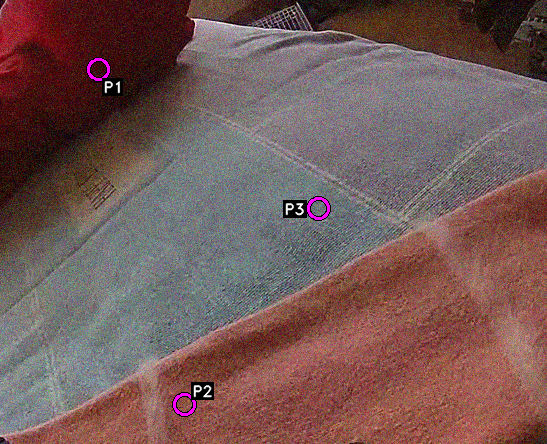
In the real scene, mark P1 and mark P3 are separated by 35.2 cm, point to point.
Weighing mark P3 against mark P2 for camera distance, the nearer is mark P2.
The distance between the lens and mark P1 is 49.8 cm.
